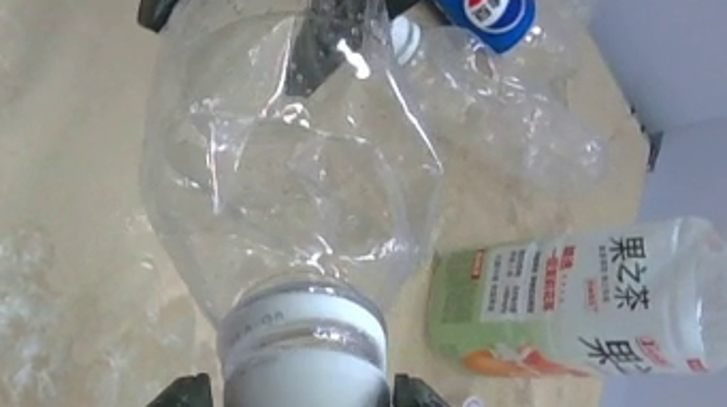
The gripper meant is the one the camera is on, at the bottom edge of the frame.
Robot, how far forward along the gripper's axis is the labelled bottle near (644,299) from your fingertips?
(1) 20.9 centimetres
(2) 10.3 centimetres
1

If you want to line up with the labelled bottle near (644,299), is it a left or a right move?
(1) left
(2) right
2

